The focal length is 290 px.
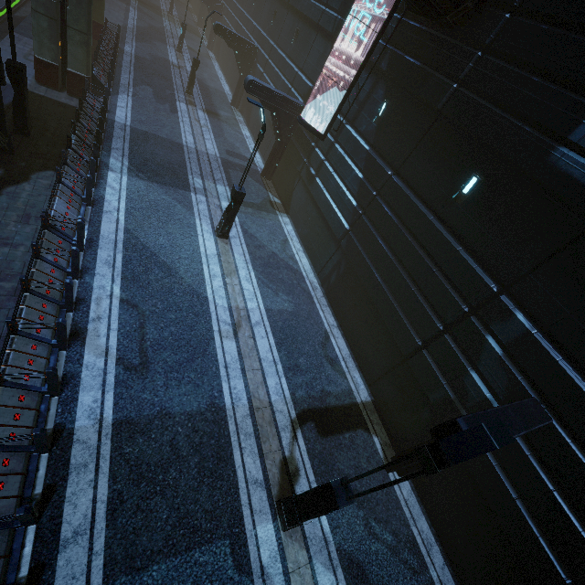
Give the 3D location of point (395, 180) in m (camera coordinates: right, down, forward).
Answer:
(3.92, -4.27, 11.15)

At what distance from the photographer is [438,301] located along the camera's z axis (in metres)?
9.30

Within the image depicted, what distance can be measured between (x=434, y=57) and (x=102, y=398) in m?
14.7

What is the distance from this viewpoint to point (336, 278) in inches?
543

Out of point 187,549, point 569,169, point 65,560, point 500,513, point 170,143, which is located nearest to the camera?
point 65,560

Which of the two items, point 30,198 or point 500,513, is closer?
point 500,513

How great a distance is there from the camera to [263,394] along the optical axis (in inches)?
364

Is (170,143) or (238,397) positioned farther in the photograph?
(170,143)

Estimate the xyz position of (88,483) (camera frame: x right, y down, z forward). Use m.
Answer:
(-4.22, 3.95, 6.04)

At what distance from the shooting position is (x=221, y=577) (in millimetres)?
6074

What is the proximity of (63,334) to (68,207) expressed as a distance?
5.15m

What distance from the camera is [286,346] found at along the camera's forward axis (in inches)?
433

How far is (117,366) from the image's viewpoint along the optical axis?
7.77m

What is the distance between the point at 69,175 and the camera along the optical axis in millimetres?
10570

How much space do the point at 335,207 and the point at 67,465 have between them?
512 inches

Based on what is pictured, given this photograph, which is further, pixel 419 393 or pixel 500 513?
pixel 419 393

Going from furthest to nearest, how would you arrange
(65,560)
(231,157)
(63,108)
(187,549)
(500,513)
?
(231,157) > (63,108) > (500,513) > (187,549) > (65,560)

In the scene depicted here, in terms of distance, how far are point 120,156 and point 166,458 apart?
1343 centimetres

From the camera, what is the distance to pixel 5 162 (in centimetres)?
1041

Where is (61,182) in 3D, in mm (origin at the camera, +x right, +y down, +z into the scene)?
(-7854, -3748, 9953)

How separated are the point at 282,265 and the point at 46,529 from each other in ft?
37.2

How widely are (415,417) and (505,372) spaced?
3391 mm

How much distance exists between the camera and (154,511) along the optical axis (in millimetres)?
6246
